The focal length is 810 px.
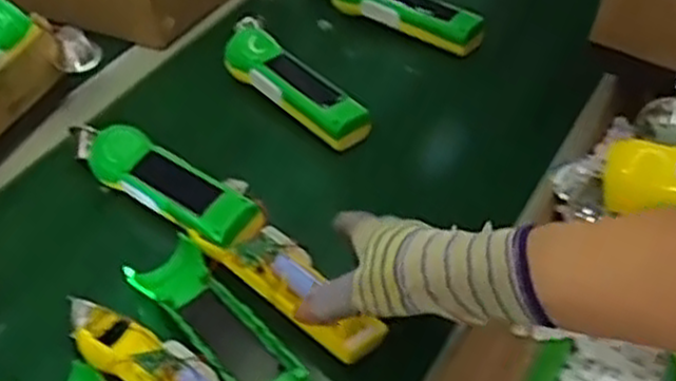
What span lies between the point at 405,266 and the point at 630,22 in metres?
0.312

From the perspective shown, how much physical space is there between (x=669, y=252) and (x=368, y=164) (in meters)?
0.651

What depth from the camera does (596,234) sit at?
1.251 ft

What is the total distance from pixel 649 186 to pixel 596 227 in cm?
15.9

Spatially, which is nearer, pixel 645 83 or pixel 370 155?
pixel 645 83

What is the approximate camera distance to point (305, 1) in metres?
0.958

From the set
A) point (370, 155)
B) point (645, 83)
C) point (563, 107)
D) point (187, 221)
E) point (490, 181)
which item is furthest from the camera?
point (490, 181)

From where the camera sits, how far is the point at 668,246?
1.182ft

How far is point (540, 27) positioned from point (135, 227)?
0.690 meters

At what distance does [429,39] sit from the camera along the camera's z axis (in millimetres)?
839

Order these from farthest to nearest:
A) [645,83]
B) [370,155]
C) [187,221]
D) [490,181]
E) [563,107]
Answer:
[490,181] → [563,107] → [370,155] → [645,83] → [187,221]

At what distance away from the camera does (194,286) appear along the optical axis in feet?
1.908

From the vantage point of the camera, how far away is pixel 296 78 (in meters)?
0.778

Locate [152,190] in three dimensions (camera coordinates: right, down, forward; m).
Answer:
(-0.145, 0.000, 0.630)

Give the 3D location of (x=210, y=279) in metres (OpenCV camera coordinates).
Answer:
(-0.092, 0.064, 0.582)

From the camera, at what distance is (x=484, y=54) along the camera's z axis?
46.59 inches

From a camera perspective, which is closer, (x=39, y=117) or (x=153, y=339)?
(x=153, y=339)

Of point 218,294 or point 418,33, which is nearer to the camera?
point 218,294

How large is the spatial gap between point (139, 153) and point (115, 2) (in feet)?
0.824

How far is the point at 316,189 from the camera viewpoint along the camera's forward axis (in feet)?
3.337

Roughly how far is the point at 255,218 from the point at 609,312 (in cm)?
28.7

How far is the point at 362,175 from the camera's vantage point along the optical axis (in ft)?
3.304

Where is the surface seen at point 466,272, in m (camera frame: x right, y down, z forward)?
(0.069, 0.044, 0.430)
